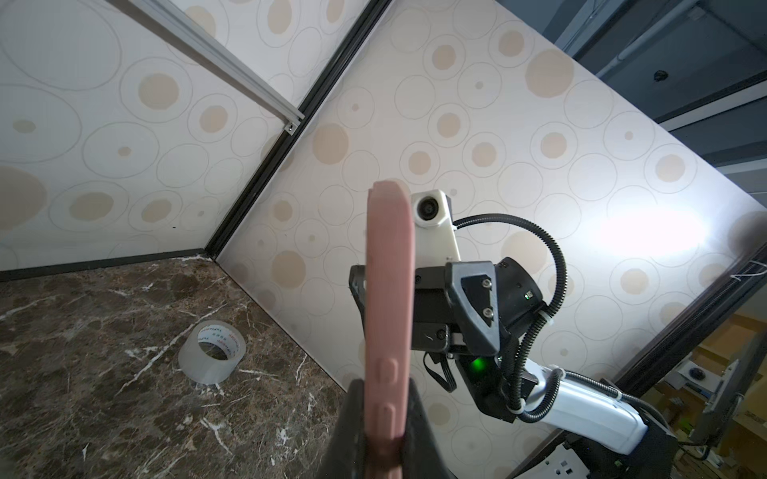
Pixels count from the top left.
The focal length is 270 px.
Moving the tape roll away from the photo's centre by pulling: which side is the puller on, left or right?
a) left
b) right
a)
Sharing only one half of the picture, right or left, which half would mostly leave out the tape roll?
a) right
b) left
a)
